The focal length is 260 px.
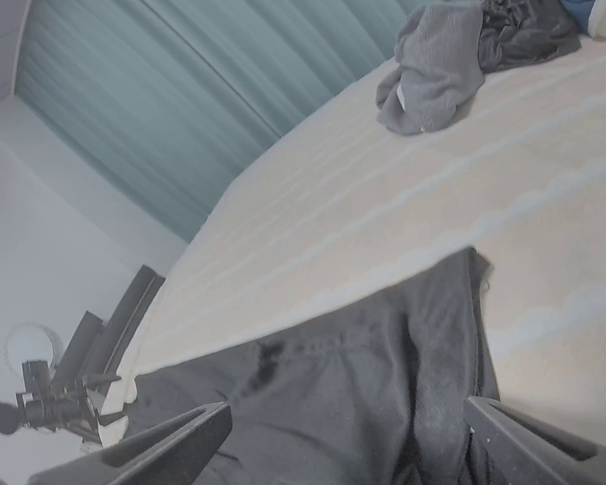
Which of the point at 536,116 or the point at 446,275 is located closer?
the point at 446,275

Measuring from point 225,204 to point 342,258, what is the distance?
96.0 centimetres

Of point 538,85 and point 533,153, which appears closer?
point 533,153

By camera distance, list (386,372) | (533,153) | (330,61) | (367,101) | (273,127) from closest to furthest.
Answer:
1. (386,372)
2. (533,153)
3. (367,101)
4. (330,61)
5. (273,127)

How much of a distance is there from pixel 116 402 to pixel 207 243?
0.54m

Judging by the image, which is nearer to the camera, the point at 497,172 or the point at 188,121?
the point at 497,172

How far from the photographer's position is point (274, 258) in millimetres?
343

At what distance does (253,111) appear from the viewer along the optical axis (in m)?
1.53

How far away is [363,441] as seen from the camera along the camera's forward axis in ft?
0.34

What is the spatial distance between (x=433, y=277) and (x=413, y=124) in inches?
8.97

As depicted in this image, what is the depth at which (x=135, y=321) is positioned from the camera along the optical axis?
197.2 centimetres

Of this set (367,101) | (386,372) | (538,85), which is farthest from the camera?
(367,101)

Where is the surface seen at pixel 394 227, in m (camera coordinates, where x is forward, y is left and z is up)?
(0.208, -0.077, 0.014)

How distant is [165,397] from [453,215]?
1.382 ft

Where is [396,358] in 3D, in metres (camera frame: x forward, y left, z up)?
(0.123, -0.050, -0.062)

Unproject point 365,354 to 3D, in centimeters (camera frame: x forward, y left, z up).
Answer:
(14.3, -3.7, -6.8)

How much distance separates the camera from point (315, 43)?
46.61 inches

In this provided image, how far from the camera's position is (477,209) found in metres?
0.15

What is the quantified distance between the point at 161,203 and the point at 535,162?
266.9cm

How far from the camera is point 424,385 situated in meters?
0.10

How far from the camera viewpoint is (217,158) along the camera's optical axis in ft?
6.03

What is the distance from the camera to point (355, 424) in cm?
11.3

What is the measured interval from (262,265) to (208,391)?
17.8cm
